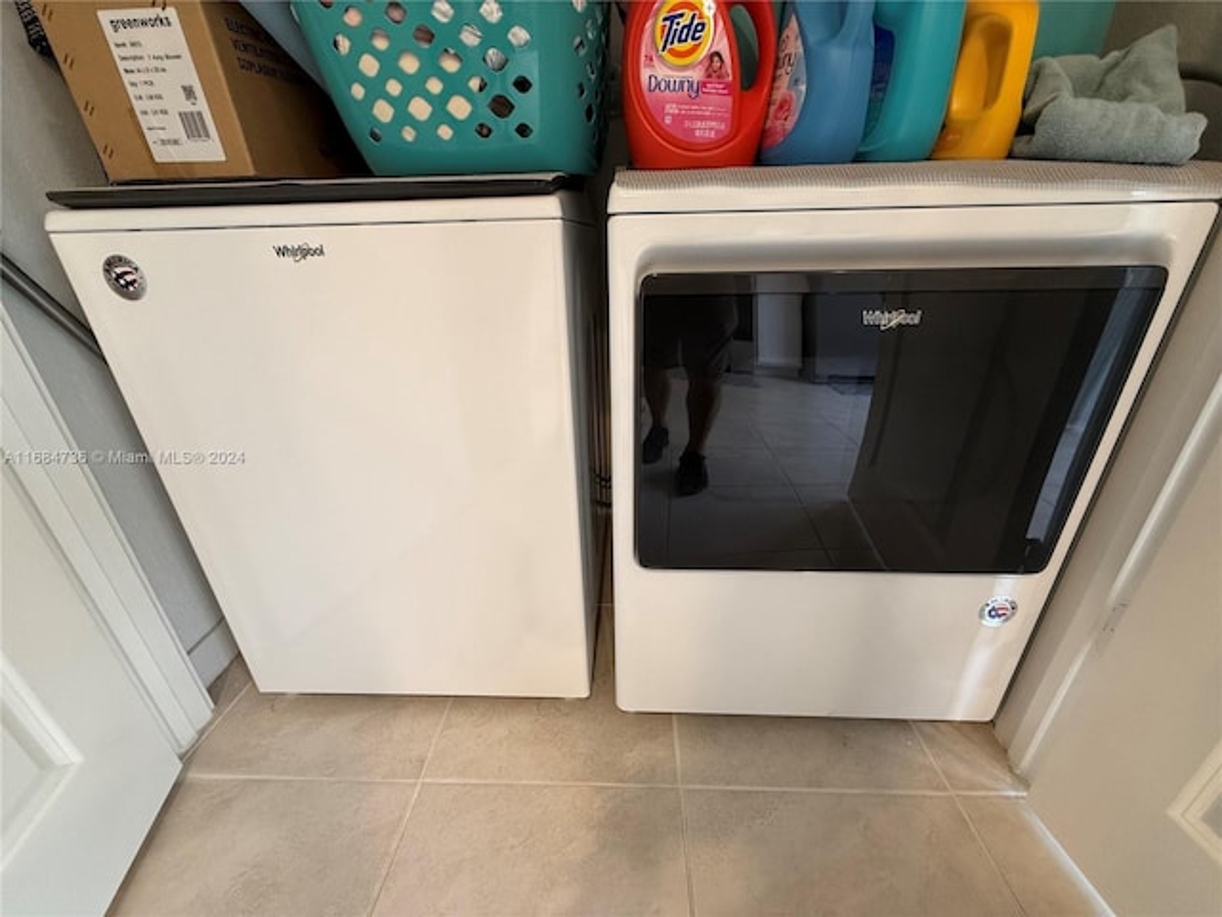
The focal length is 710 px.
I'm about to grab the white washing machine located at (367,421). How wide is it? 779 mm
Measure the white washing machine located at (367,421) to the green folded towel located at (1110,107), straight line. 1102 mm
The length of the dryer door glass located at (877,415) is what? 695 mm
